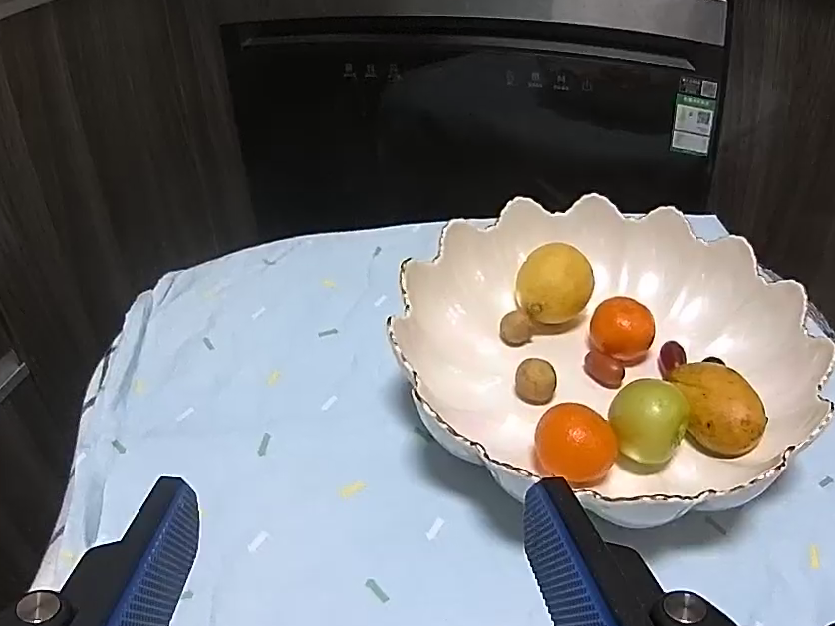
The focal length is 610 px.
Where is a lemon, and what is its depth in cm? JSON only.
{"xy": [553, 279], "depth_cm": 39.5}
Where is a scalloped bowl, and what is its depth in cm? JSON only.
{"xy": [707, 297], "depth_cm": 39.6}
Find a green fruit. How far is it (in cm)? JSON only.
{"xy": [647, 415], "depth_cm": 30.1}
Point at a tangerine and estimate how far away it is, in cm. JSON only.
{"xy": [575, 442], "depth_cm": 29.9}
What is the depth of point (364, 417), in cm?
38.1
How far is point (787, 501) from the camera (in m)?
0.286
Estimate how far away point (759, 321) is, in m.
0.357
